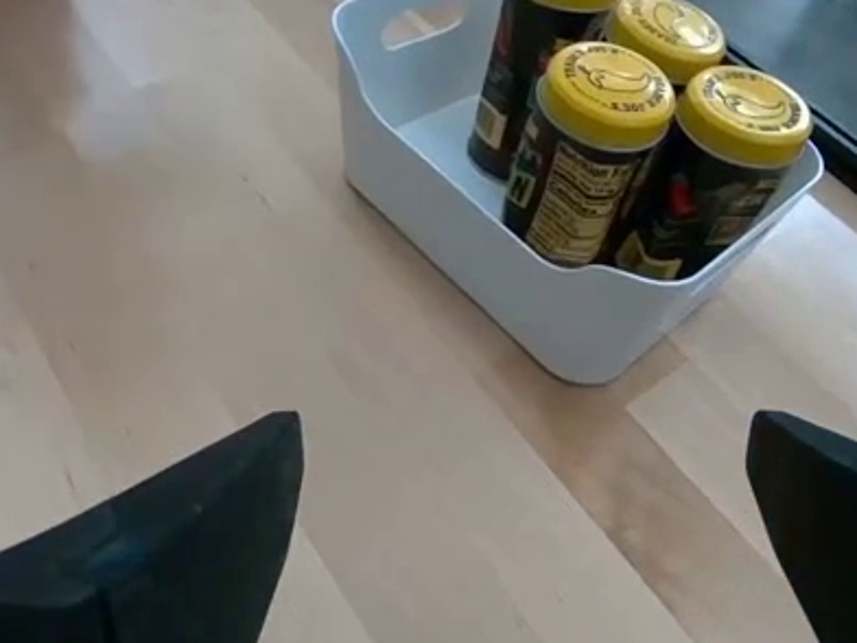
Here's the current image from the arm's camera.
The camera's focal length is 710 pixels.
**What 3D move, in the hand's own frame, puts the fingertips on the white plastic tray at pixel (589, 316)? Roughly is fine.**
Right 0.04m, down 0.03m, forward 0.16m.

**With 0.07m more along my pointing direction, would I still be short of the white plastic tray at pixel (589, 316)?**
Yes.

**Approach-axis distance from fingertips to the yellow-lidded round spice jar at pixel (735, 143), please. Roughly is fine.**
0.17m.

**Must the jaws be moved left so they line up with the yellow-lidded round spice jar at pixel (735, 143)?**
No.

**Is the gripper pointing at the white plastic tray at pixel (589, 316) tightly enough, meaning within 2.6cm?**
No.

